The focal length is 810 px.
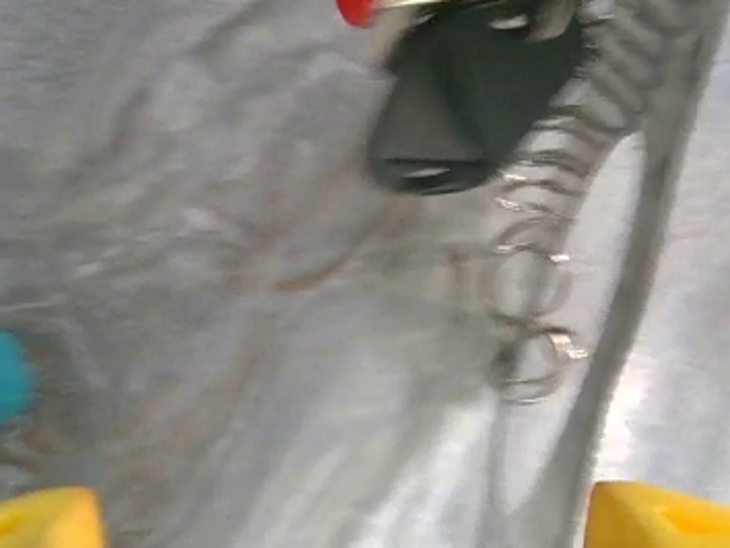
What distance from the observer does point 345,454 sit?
0.203 m

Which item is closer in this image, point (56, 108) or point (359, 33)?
point (56, 108)

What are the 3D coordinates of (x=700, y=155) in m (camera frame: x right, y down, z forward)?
(0.105, -0.037, 0.256)

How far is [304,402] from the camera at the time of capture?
204 mm

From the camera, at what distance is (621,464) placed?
219mm

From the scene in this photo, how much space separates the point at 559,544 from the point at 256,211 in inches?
4.54

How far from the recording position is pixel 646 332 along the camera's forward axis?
0.233m

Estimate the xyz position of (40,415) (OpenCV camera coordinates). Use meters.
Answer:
(-0.076, 0.033, 0.189)

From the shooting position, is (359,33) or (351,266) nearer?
(351,266)

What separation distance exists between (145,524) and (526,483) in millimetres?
95

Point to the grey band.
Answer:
(648, 268)

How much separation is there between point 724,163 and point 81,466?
20.8 cm

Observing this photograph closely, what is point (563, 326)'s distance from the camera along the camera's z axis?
0.746 ft

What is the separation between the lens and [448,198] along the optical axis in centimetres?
23.1

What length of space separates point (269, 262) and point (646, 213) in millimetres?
115

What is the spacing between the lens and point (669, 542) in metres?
0.076

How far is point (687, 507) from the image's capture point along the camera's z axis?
0.086 m

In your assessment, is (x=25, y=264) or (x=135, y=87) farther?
(x=135, y=87)
